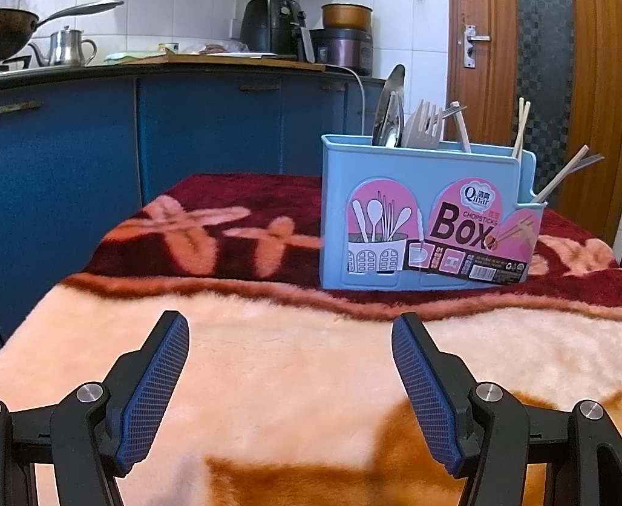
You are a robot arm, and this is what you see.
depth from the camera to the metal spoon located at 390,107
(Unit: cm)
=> Somewhere near 27.4 centimetres.
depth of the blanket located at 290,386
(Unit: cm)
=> Somewhere near 18.6 centimetres.
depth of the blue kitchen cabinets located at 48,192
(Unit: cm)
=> Somewhere near 54.0 centimetres.
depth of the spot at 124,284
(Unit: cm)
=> Somewhere near 26.0 centimetres.
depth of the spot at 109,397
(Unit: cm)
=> Somewhere near 7.2 centimetres.
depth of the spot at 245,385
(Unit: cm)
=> Somewhere near 18.4 centimetres.
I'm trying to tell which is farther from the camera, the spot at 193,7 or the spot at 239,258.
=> I think the spot at 193,7.
